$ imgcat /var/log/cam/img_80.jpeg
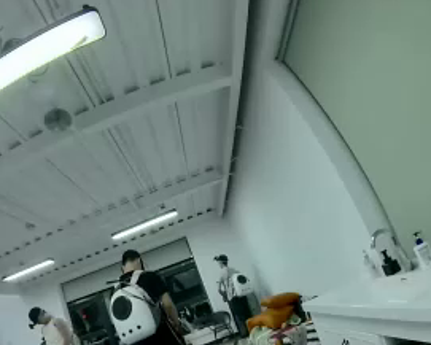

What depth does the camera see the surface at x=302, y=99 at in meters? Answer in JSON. {"result_m": 1.83}
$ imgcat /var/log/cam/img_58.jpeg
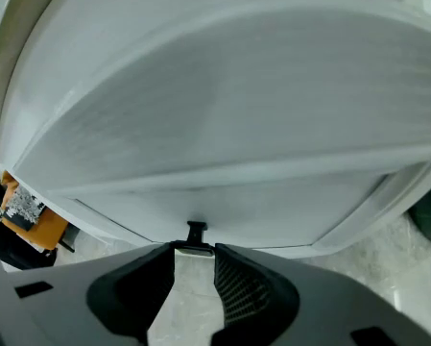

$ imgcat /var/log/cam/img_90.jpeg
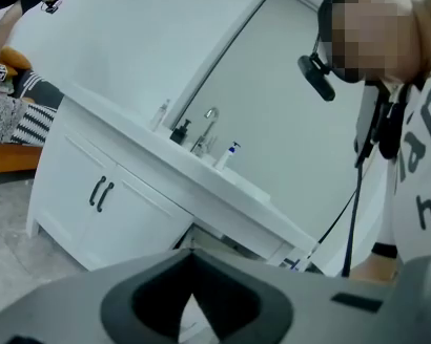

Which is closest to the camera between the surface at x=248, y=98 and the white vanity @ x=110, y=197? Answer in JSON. {"result": "white vanity @ x=110, y=197"}
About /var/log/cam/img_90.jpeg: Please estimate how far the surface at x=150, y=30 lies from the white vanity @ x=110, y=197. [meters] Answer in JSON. {"result_m": 1.12}
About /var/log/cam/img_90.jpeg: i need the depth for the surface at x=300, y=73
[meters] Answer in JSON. {"result_m": 1.05}
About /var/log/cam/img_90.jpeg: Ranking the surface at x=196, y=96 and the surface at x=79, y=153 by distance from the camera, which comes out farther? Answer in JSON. {"result": "surface at x=196, y=96"}
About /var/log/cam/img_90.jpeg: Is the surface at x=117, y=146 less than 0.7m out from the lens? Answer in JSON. {"result": true}
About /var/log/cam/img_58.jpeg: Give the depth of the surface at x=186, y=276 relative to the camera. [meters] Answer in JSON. {"result_m": 0.53}
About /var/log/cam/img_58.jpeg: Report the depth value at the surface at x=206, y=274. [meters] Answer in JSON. {"result_m": 0.52}
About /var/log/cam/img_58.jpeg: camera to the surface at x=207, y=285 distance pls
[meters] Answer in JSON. {"result_m": 0.49}
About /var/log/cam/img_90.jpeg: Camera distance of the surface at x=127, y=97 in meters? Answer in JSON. {"result_m": 0.85}
